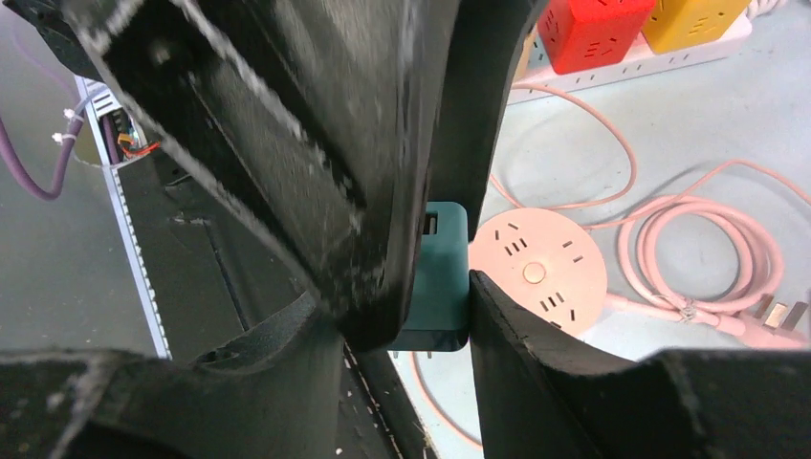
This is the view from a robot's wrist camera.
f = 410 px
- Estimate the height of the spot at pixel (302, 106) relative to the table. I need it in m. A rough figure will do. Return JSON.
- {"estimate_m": 0.26}
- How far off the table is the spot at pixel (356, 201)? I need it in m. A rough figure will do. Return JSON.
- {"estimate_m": 0.25}
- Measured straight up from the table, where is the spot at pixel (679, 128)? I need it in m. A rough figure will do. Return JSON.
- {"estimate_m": 0.00}
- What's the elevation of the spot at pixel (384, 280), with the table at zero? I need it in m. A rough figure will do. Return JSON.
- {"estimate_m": 0.23}
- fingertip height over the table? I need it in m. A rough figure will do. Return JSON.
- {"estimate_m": 0.17}
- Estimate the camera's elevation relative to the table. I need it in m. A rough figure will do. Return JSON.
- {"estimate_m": 0.32}
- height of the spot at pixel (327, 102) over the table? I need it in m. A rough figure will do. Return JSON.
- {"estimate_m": 0.26}
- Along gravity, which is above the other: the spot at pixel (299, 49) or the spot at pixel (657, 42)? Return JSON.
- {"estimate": "spot at pixel (299, 49)"}
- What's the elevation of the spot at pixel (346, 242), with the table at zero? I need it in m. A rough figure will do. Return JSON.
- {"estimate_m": 0.24}
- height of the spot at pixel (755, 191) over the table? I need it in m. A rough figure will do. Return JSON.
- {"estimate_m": 0.00}
